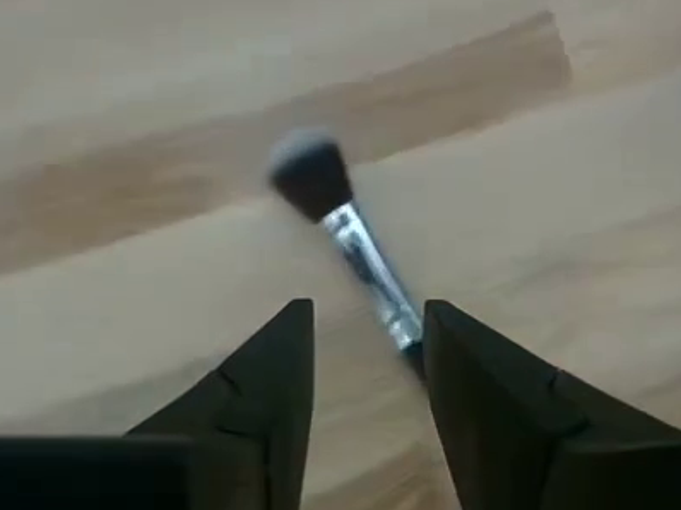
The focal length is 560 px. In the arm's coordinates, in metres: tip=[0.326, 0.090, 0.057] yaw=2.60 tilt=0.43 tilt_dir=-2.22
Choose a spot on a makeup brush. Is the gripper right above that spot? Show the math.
Makeup brush: at (308, 171)
Going straight down, the gripper lands at: (344, 307)
Offset right in the image ≈ -0.011 m
Offset up in the image ≈ 0.042 m
Image right, in the arm's axes = (cos(yaw), sin(yaw)) = (cos(2.60), sin(2.60)) = (-0.857, 0.516)
Image up, in the arm's axes = (-sin(yaw), cos(yaw)) = (-0.516, -0.857)
Move = offset right × image right + offset up × image up = -0.011 × (-0.857, 0.516) + 0.042 × (-0.516, -0.857) = (-0.012, -0.042) m
Target = tip + move = (0.326, 0.090) + (-0.012, -0.042) = (0.314, 0.048) m
Length of the move = √((-0.012)² + (-0.042)²) = 0.044 m
Lined up (within 0.02 m)? 0.044 ≥ 0.02, so no
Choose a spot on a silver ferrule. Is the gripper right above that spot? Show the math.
Silver ferrule: at (346, 226)
Going straight down, the gripper lands at: (344, 307)
Offset right in the image ≈ 0.000 m
Offset up in the image ≈ 0.026 m
Image right, in the arm's axes = (cos(yaw), sin(yaw)) = (cos(2.60), sin(2.60)) = (-0.857, 0.516)
Image up, in the arm's axes = (-sin(yaw), cos(yaw)) = (-0.516, -0.857)
Move = offset right × image right + offset up × image up = 0.000 × (-0.857, 0.516) + 0.026 × (-0.516, -0.857) = (-0.013, -0.022) m
Target = tip + move = (0.326, 0.090) + (-0.013, -0.022) = (0.313, 0.068) m
Length of the move = √((-0.013)² + (-0.022)²) = 0.026 m
Lined up (within 0.02 m)? 0.026 ≥ 0.02, so no
